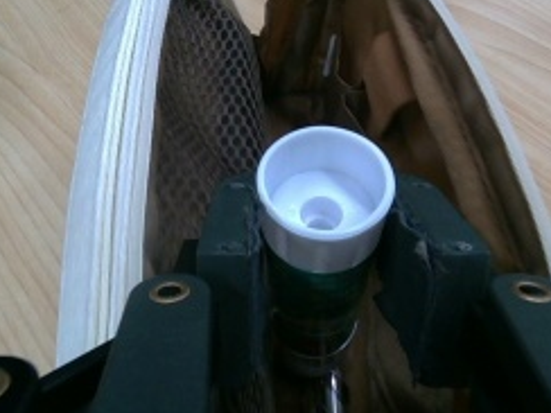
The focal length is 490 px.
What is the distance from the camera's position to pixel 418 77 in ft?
0.384

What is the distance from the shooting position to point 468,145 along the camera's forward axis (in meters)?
0.108

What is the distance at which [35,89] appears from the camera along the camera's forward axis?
0.850 ft

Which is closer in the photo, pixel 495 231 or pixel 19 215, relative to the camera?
pixel 495 231

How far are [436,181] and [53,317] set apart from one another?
15.4 cm

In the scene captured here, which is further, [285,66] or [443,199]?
[285,66]

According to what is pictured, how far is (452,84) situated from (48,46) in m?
0.247

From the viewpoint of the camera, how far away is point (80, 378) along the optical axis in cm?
6.6

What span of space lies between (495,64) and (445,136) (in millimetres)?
176

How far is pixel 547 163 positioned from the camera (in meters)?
0.222

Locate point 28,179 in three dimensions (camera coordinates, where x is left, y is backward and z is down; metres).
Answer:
(0.115, -0.228, -0.013)

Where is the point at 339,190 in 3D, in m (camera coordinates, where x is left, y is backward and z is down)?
(-0.012, -0.095, -0.003)

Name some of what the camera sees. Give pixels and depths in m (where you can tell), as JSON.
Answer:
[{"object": "small bottle", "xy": [324, 235]}, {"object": "white pouch", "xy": [114, 141]}, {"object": "white cap", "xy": [326, 190], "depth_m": 0.095}]

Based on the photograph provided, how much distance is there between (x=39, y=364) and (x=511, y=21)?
29.1cm

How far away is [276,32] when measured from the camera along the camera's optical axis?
0.646ft

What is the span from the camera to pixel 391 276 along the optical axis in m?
0.088

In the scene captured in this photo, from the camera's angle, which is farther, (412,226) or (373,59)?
(373,59)

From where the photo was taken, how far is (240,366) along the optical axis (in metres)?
0.076
